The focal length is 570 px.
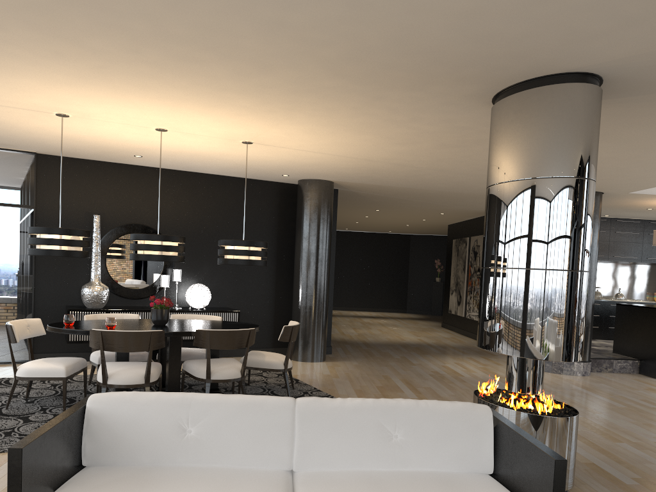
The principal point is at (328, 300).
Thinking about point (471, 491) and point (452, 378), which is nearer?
point (471, 491)

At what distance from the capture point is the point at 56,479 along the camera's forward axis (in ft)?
7.55

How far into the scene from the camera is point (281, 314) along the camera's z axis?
8990mm

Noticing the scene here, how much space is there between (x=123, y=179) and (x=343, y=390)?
4210mm

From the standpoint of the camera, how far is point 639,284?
40.5ft

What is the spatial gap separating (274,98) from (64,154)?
417 centimetres

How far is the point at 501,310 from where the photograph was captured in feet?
12.9

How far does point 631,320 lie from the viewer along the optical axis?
9.15 m

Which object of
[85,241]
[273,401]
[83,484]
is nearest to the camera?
[83,484]

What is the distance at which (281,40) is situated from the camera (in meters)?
3.28

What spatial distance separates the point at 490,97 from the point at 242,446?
10.2 ft

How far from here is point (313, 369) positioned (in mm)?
7961

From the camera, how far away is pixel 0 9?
3056 millimetres

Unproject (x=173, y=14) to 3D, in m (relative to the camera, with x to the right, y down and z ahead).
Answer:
(-0.82, -1.52, 3.01)

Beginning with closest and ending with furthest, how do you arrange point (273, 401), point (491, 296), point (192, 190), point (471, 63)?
point (273, 401) < point (471, 63) < point (491, 296) < point (192, 190)

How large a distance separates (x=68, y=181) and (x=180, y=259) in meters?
2.93

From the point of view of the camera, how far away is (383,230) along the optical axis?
18228 mm

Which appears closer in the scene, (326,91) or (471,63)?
(471,63)

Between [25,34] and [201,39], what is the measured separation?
1062 mm

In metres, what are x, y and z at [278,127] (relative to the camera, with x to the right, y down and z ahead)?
(-0.46, -1.64, 5.35)

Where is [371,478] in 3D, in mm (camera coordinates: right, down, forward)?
(193, 797, 2522)

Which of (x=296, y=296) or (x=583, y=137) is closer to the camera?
(x=583, y=137)

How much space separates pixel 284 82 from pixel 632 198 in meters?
7.00
